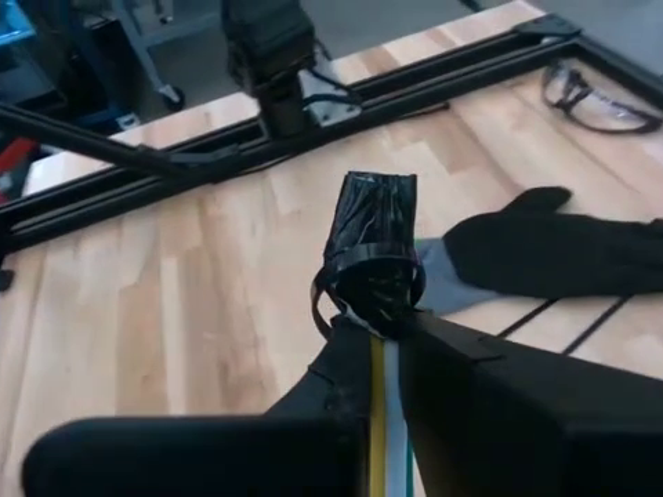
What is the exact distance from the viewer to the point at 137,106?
2.359 metres

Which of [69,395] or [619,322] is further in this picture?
[69,395]

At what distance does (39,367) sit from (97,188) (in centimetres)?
22.7

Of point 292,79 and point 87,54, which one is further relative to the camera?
point 87,54

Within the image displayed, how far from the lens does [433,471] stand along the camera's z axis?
7.7 centimetres

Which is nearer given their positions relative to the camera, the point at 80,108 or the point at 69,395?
the point at 69,395

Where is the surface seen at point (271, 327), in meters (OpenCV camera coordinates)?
(-0.051, 0.068, 0.380)

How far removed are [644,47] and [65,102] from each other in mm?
2730

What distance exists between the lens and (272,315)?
15.25 inches

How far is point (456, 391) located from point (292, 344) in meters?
0.308

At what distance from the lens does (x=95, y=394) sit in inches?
14.56

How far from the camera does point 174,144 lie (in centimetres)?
56.3

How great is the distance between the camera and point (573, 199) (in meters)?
0.406

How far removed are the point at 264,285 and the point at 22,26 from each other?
2.214m

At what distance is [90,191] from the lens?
53.8cm

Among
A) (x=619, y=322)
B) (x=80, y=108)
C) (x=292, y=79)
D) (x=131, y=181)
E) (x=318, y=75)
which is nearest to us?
(x=619, y=322)

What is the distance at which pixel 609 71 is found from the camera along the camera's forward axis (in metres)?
0.505

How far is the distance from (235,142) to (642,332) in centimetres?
46.1

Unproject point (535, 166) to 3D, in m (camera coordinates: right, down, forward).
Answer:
(0.203, -0.082, 0.442)

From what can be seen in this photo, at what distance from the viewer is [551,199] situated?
39.8 centimetres

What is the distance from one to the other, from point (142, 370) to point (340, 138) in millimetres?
328

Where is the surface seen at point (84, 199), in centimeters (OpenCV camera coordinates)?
(-29.9, -5.9, 54.3)

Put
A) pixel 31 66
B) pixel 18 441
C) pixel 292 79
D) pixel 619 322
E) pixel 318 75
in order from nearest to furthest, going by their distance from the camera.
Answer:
pixel 619 322, pixel 18 441, pixel 292 79, pixel 318 75, pixel 31 66
